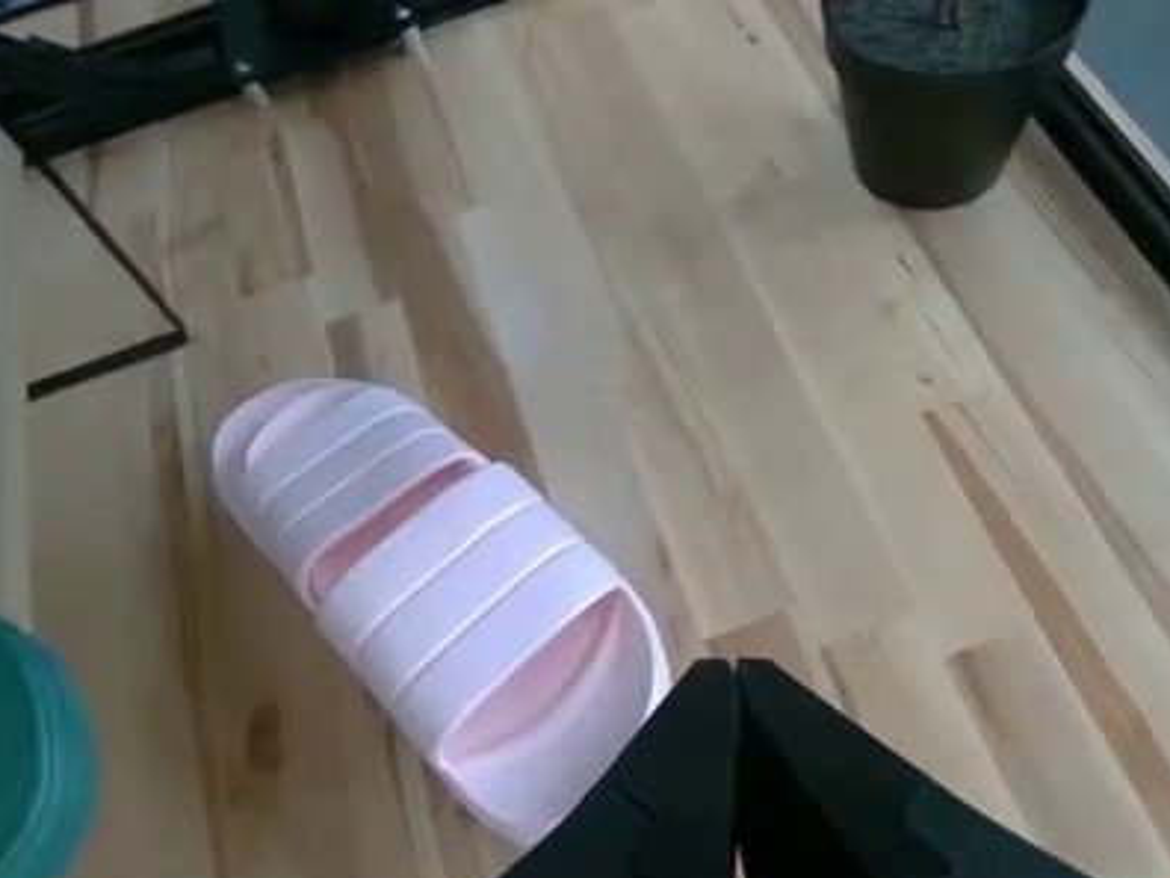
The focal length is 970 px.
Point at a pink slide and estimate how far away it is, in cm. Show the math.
Location: (486, 619)
Endpoints: (346, 659), (538, 497)
Apparent span = √((538 - 346)² + (659 - 497)²) = 251 px
Real span ≈ 9.3 cm
Distance = focal length · real span / apparent span = 970 · 9.3 / 251 = 35.9 cm
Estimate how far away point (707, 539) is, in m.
0.449
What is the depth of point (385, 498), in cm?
40.7
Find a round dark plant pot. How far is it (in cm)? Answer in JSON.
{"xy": [943, 63], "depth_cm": 45.0}
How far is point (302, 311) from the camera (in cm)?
55.0
